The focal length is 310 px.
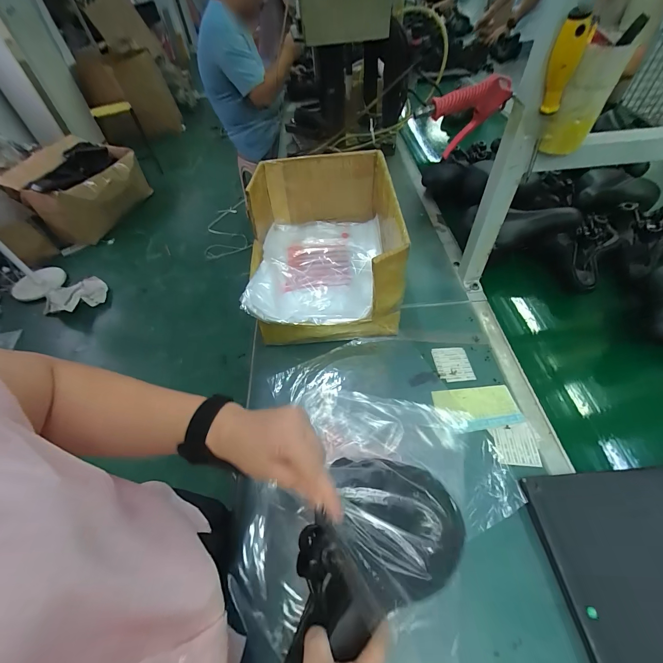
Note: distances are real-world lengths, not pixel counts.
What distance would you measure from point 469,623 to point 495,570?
2.84 inches

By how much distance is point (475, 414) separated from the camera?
0.557m

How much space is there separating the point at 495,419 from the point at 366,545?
1.208 feet

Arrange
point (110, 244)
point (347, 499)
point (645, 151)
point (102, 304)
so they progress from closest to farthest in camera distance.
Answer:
point (347, 499)
point (645, 151)
point (102, 304)
point (110, 244)

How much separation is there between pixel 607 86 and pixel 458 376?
48.5cm

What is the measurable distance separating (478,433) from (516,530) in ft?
0.463

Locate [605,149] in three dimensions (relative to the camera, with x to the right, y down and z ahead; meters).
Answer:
(0.464, -0.309, 0.526)

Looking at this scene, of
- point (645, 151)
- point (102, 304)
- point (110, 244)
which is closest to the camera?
point (645, 151)

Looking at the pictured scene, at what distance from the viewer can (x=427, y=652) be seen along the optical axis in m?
0.373

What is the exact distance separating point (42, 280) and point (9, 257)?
0.610ft

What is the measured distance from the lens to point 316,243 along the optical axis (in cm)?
84.4

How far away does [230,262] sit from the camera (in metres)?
1.910

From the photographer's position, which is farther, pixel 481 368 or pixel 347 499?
pixel 481 368

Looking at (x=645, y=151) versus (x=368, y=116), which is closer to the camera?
(x=645, y=151)

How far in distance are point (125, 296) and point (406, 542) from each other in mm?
1984

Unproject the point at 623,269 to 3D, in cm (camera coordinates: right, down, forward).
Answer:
(66.8, -14.1, 70.9)

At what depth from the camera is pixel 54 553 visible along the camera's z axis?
146 millimetres

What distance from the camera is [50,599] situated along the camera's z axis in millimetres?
139

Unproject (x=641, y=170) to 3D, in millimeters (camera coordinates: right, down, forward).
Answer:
(896, -466, 896)

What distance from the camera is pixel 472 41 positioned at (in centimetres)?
186.1

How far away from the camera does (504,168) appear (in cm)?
56.5

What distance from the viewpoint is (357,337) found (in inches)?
26.17

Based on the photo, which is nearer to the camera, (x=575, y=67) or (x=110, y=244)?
(x=575, y=67)
